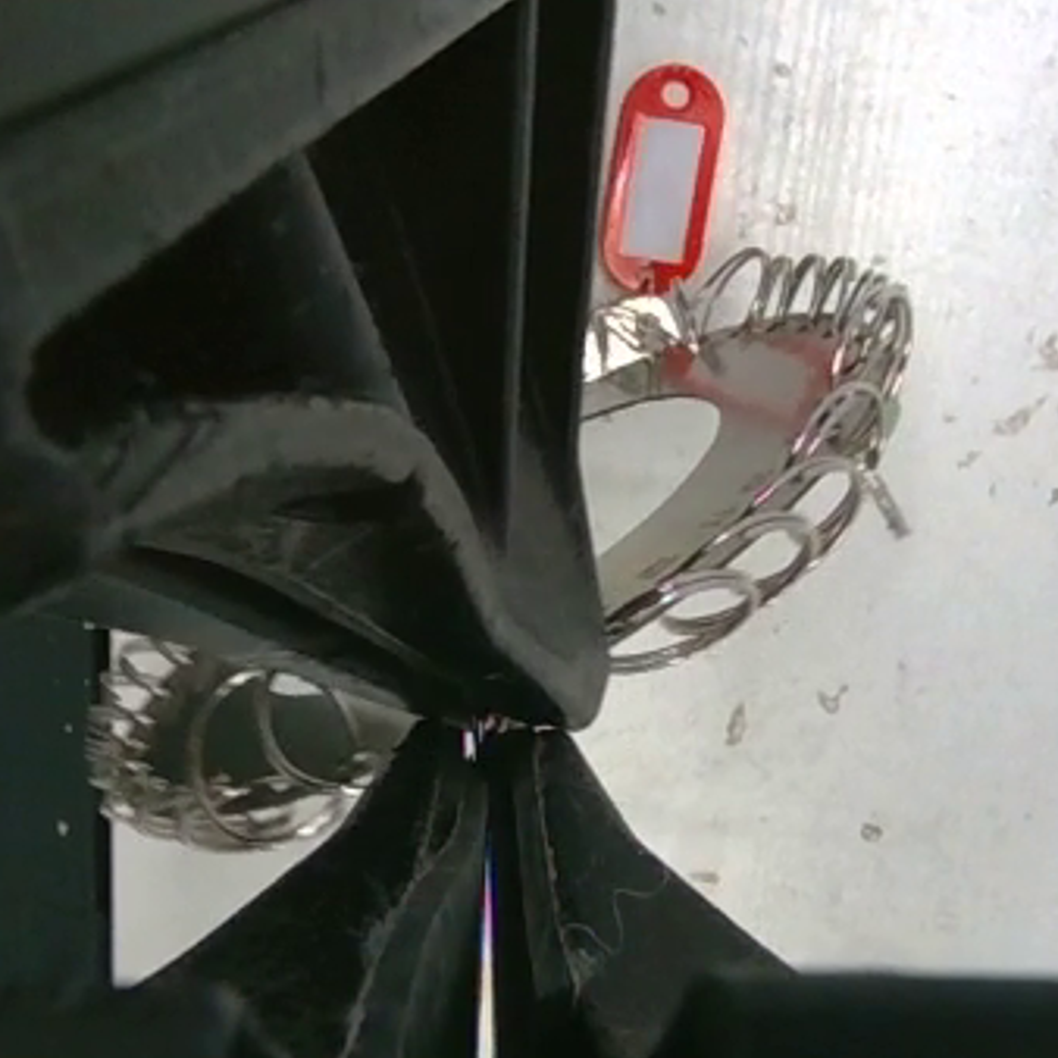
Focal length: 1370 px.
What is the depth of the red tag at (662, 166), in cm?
29.2
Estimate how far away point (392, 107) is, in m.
0.10
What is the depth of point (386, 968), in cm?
7.9
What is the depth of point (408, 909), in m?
0.09
